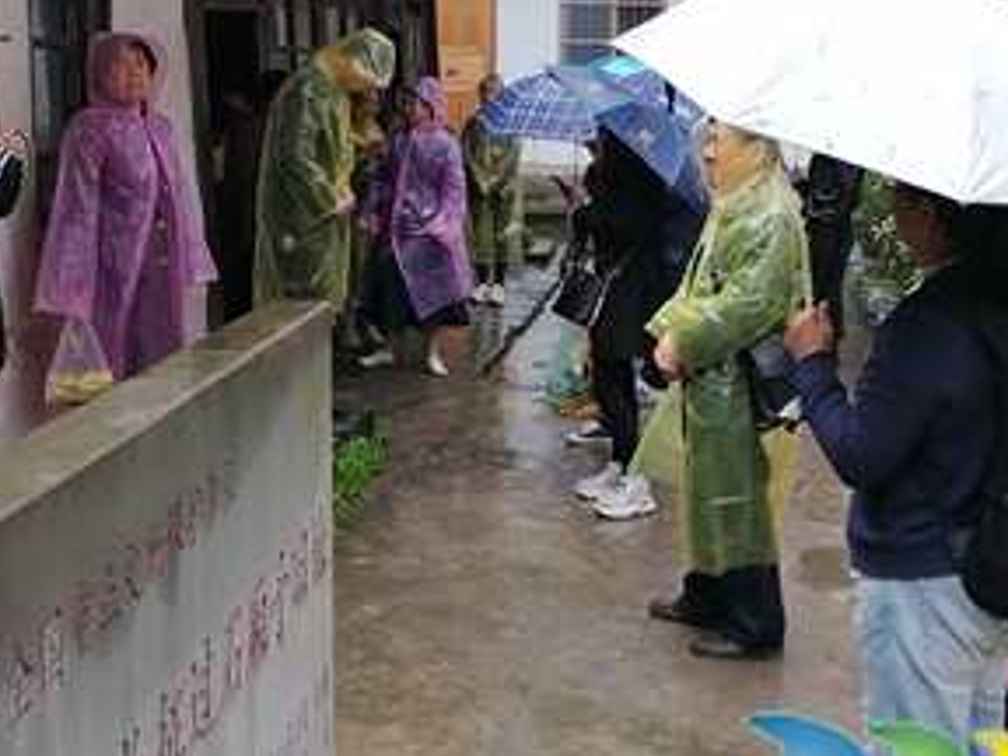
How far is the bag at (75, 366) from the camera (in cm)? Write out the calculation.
Opposite edges: (76, 315), (76, 405)
True size ≈ 29.3 cm
Apparent size = 405 − 315 = 90 px
Focal length ≈ 1750 px
Depth = focal length × true size ÷ apparent size = 1750 × 29.3 ÷ 90 = 569.7 cm
